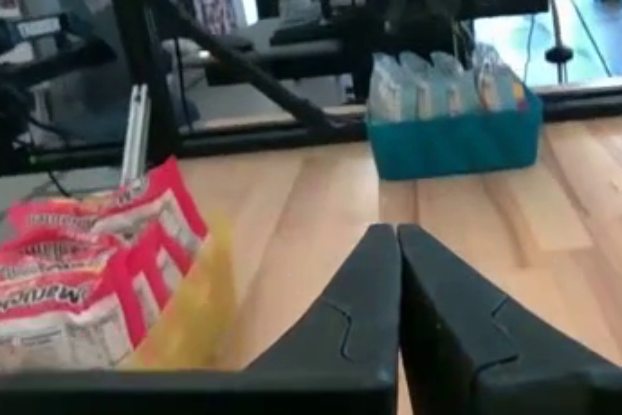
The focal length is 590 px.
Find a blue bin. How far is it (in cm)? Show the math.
Pixel: (471, 143)
Edge pixels: (374, 157), (540, 127)
Apparent span = sqrt((540 - 374)^2 + (157 - 127)^2) = 169 px
True span: about 17.3 cm
Depth = focal length * true span / apparent span = 590 * 17.3 / 169 = 60.4 cm
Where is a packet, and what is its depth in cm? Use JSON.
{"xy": [51, 320], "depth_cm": 27.7}
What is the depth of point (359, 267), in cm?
8.5
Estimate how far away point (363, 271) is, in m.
0.083
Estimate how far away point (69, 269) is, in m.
0.301
